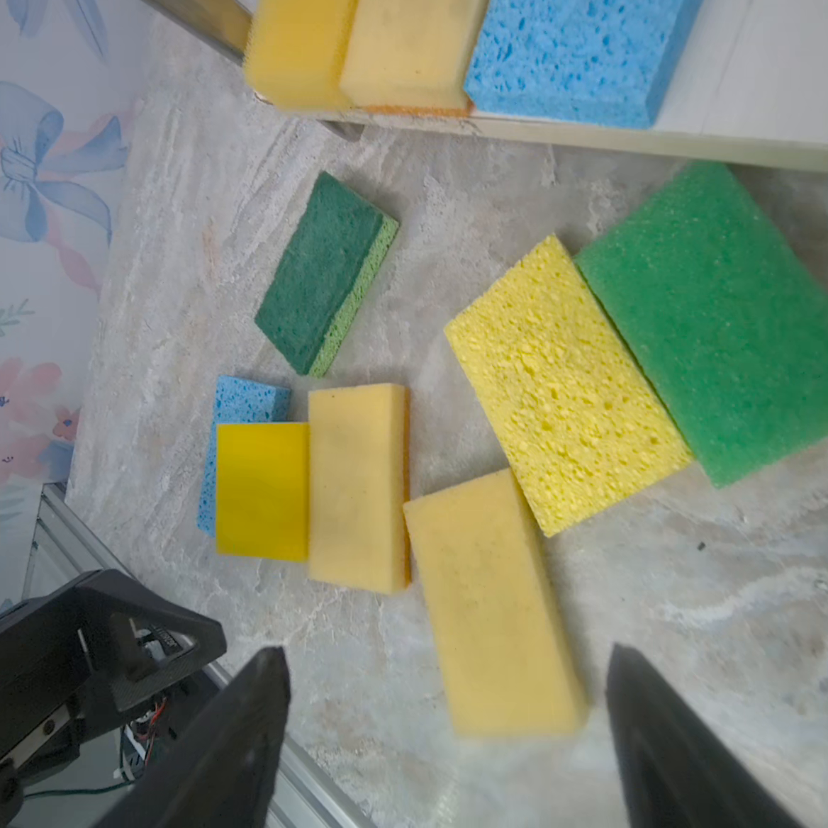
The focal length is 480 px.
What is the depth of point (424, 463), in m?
0.293
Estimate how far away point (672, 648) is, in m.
0.215
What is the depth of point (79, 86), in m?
0.525
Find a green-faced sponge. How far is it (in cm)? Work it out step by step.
Position in the image: (763, 371)
Edge pixels: (654, 196), (813, 442)
Span in pixels = √((813 - 654)² + (442 - 196)²) = 293 px
Real span ≈ 11.4 cm
Depth = focal length × real span / span in pixels = 480 × 11.4 / 293 = 18.7 cm
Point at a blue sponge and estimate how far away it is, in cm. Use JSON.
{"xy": [579, 40], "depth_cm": 16.8}
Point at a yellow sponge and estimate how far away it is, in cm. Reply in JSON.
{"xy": [513, 687], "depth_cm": 23.4}
